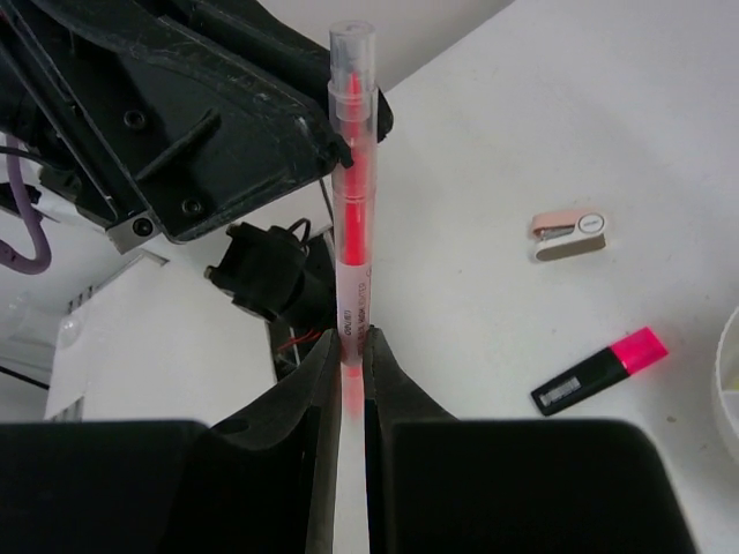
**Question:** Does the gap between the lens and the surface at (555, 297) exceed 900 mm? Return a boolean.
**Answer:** False

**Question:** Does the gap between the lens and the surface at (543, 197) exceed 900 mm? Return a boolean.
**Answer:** False

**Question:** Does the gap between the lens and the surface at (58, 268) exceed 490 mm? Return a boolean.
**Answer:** True

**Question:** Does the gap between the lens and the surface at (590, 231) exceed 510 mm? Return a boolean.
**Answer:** False

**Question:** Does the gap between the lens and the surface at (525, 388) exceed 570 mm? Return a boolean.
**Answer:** False

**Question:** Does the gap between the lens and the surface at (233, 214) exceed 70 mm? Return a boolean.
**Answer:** True

